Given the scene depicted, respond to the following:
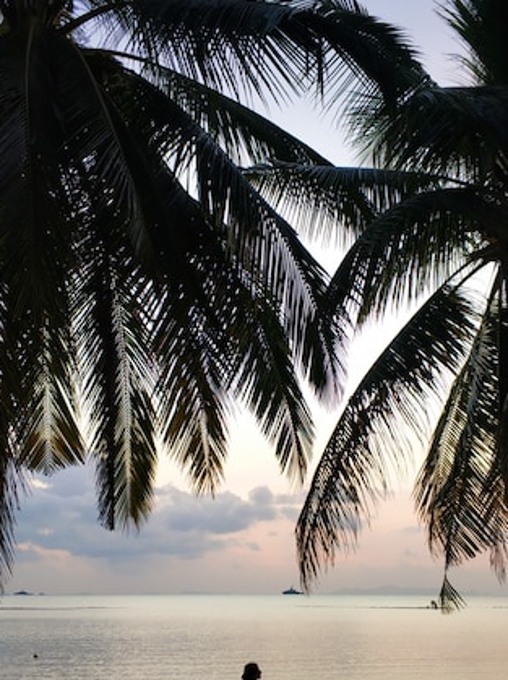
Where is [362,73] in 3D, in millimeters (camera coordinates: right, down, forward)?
(815, -1991, 8361)

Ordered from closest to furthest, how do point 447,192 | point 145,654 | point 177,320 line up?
1. point 177,320
2. point 447,192
3. point 145,654

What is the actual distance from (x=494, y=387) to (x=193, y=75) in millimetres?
4572

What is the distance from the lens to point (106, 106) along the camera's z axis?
7.62 metres

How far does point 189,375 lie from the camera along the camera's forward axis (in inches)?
327

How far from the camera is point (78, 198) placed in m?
8.33

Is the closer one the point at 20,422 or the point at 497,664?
the point at 20,422

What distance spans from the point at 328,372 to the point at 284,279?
74 cm

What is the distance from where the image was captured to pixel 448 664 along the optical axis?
6111 cm

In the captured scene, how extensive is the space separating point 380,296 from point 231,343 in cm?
210

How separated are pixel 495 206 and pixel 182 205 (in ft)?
9.68

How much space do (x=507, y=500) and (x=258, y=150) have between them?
11.6 feet

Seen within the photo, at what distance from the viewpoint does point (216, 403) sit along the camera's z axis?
8990mm

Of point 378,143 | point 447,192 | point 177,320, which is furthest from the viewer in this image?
point 378,143

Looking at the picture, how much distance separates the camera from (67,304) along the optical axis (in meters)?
7.67

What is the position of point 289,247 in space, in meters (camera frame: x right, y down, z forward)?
(0.25, -0.66, 7.92)

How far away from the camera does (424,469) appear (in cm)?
1314

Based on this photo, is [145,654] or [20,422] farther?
[145,654]

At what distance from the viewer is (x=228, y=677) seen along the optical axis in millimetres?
50323

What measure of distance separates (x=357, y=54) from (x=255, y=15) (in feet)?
2.53

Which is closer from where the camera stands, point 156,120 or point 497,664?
point 156,120

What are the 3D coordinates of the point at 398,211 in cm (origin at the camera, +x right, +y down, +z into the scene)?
(120, -106, 923)

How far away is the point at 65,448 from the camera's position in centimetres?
1227
